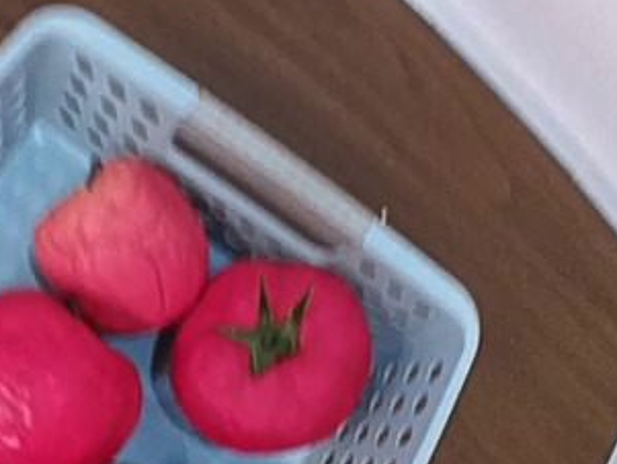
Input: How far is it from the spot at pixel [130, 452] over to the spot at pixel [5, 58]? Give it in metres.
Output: 0.168 m
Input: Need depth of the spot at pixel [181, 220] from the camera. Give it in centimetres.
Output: 24.9 cm
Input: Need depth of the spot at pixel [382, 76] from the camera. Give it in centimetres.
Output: 37.6 cm
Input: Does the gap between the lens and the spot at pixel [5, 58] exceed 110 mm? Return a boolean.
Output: true
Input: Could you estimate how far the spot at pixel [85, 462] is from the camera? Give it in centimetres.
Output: 21.0 cm
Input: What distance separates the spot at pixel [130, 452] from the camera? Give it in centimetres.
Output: 27.8 cm
